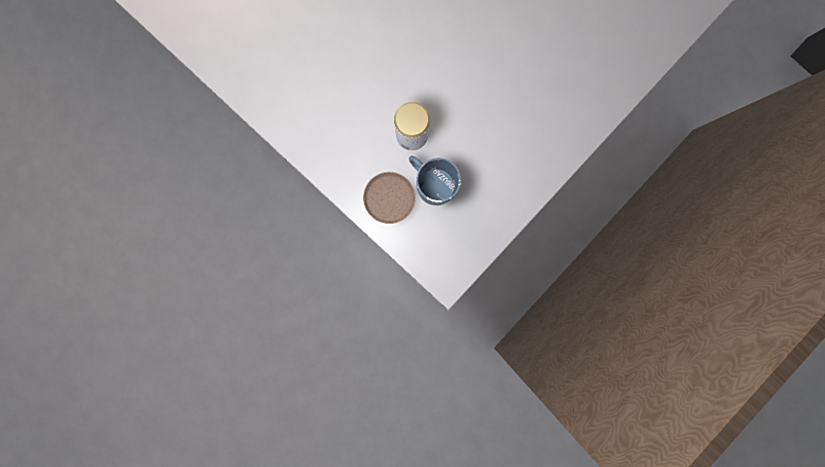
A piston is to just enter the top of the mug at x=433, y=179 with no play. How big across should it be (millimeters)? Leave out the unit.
76
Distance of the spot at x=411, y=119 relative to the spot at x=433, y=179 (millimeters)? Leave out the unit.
154
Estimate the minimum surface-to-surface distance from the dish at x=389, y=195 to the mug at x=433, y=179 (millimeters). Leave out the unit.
6
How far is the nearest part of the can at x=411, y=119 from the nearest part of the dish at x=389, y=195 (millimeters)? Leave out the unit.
53
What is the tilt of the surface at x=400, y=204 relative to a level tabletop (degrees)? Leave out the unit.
0
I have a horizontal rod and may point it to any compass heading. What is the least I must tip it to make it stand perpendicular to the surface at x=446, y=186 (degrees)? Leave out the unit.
90
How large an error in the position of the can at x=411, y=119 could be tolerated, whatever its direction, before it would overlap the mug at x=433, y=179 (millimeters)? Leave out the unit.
22
